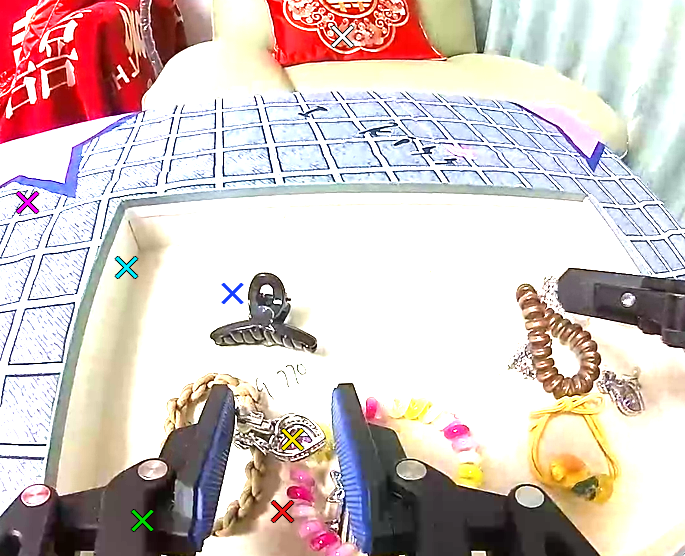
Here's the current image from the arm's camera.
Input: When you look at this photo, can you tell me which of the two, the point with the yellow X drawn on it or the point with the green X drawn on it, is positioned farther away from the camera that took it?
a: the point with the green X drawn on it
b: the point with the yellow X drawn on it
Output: b
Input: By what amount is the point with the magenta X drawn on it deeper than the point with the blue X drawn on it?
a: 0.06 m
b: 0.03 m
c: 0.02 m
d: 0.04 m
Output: d
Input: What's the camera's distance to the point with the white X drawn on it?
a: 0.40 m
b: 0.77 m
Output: b
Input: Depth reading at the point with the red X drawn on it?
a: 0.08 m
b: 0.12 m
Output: b
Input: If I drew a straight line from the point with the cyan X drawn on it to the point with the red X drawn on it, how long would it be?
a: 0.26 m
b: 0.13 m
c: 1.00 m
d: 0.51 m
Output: b
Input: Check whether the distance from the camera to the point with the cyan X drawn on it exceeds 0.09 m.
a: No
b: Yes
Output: b
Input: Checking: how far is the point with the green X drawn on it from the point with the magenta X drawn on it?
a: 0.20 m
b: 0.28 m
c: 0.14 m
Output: b
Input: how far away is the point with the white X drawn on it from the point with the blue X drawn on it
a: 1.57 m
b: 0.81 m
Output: b
